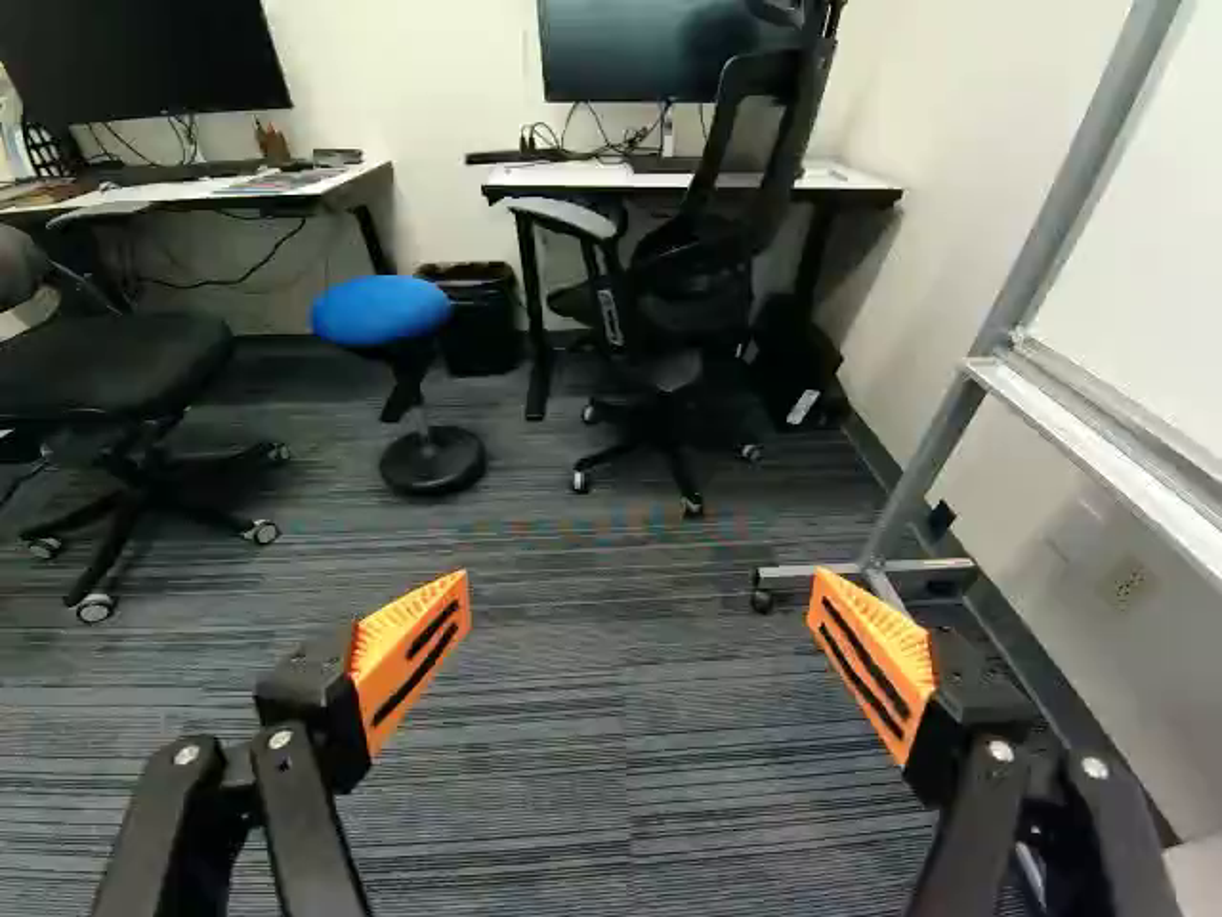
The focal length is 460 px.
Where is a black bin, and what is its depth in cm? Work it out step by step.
Location: (480, 321)
Edge pixels: (466, 262), (478, 376)
Size in the image = sqrt((478 - 466)^2 + (376 - 262)^2) = 115 px
True size: about 45.8 cm
Depth = focal length * true size / size in the image = 460 * 45.8 / 115 = 183.2 cm
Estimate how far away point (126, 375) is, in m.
0.928
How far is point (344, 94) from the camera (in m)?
1.520
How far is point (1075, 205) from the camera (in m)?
0.577
